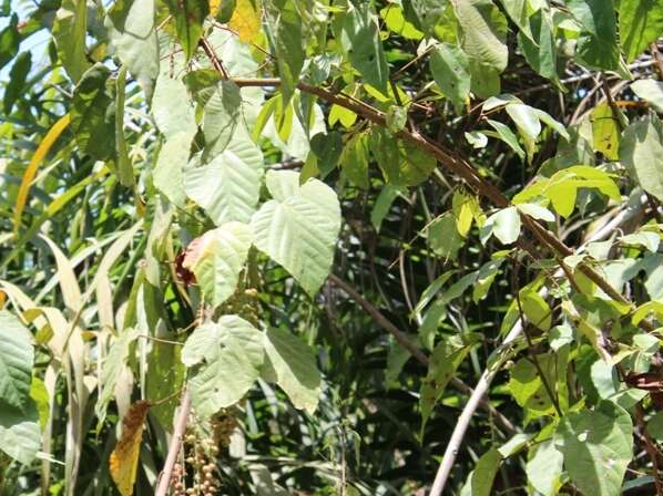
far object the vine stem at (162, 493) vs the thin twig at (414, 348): the thin twig
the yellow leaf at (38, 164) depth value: 2644 millimeters
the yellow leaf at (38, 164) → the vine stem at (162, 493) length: 714 millimeters
